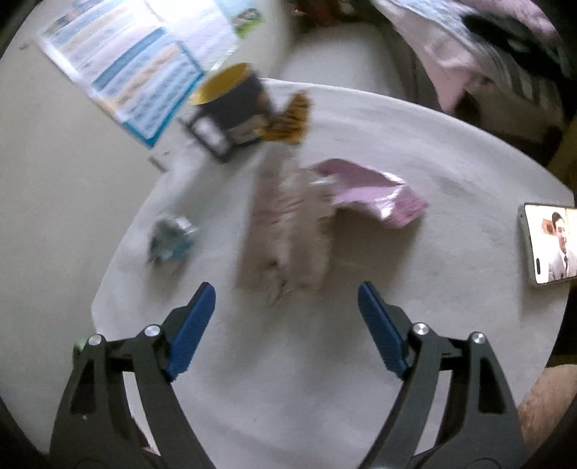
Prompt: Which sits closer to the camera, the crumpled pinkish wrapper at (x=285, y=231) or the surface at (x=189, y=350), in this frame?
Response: surface at (x=189, y=350)

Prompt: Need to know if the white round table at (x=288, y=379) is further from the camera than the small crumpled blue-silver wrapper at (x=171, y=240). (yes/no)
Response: no

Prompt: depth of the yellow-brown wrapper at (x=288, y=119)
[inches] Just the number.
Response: 8.9

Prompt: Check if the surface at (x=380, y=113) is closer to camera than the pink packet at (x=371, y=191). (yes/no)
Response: no

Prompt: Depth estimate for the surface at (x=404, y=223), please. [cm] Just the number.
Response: 12.3

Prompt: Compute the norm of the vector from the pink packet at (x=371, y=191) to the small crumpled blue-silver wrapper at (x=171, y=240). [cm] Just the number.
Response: 19.5

